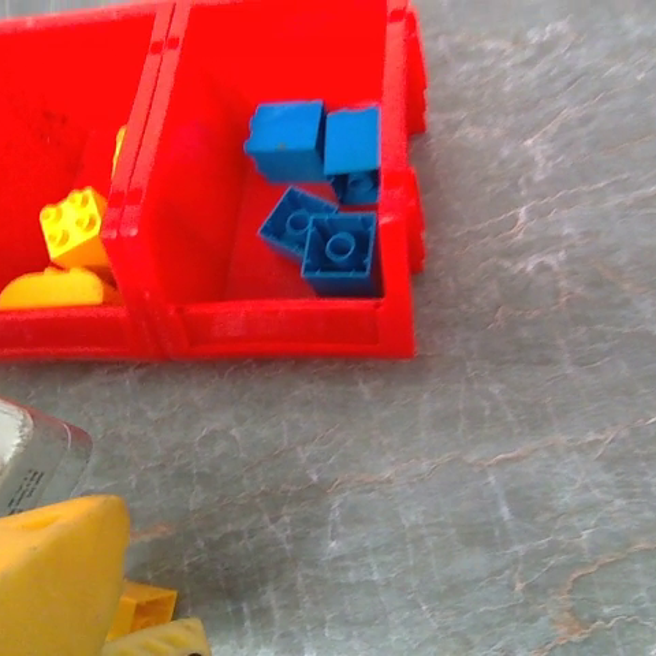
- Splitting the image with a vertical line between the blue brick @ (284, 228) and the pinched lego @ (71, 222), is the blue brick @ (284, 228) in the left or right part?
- Right
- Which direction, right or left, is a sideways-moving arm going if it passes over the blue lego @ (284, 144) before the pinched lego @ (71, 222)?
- Left
